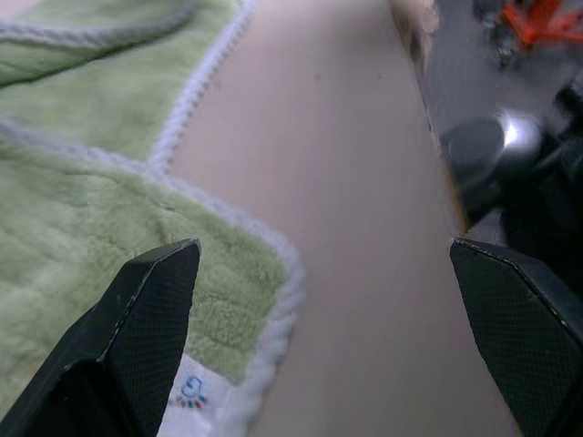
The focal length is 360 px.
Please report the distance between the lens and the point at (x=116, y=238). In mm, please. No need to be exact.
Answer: 136 mm.
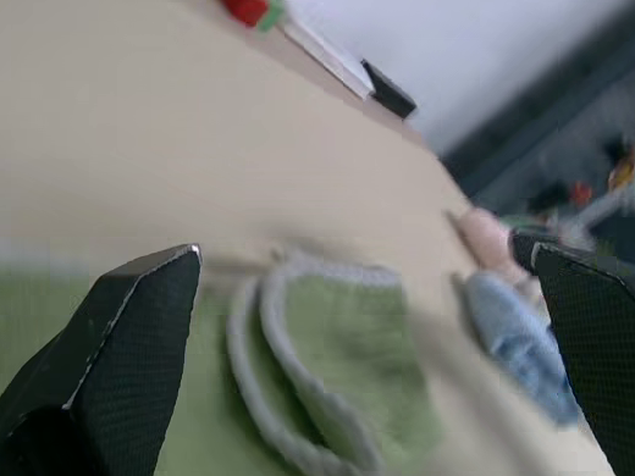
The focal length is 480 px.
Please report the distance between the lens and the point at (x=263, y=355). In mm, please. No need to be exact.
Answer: 207 mm.
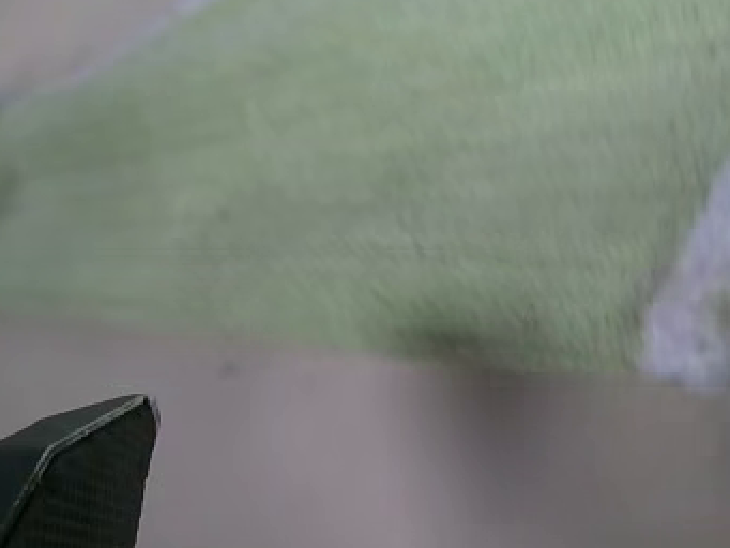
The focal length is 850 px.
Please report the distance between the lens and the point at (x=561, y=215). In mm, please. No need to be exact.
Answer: 139 mm.
